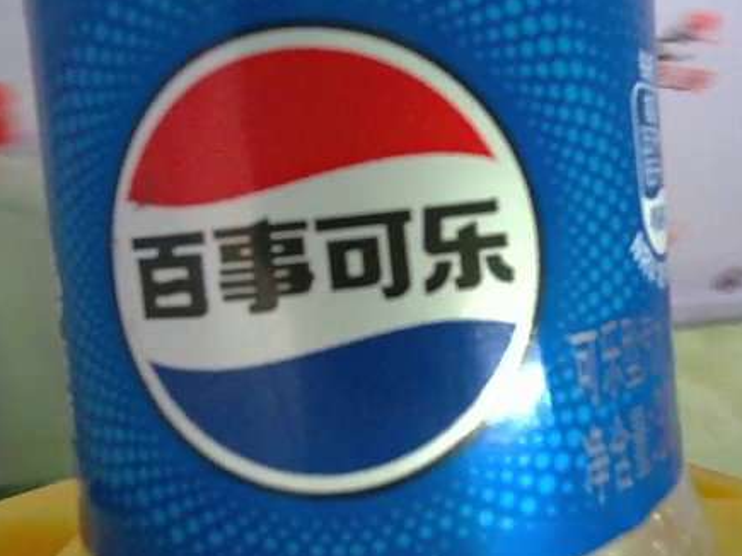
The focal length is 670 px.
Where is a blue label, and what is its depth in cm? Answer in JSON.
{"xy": [357, 191], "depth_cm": 5.2}
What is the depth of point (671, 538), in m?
0.061
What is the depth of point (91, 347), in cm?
6.0
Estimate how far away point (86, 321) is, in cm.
6.0
